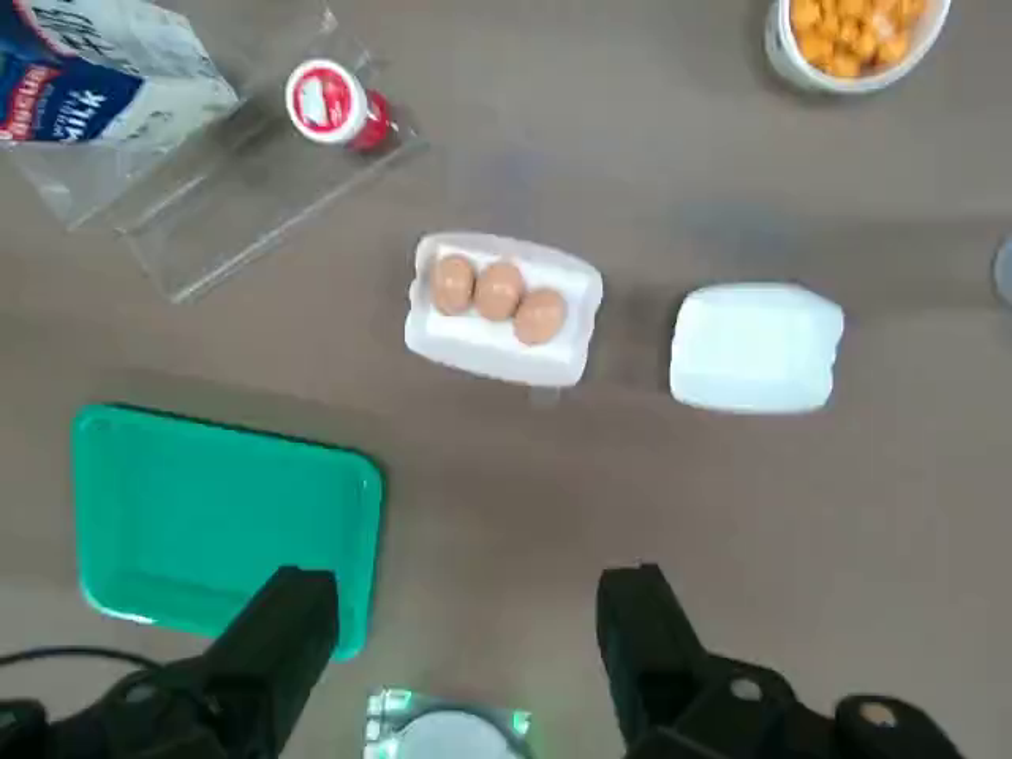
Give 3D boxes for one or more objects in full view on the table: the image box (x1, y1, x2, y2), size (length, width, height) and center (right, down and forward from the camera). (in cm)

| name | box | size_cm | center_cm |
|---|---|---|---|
| white snack bowl | [669, 283, 844, 414] | [14.4, 11.8, 4.0] | [22.7, -3.0, 56.6] |
| white egg tray | [405, 232, 602, 387] | [17.6, 12.9, 2.6] | [-0.5, -6.7, 58.2] |

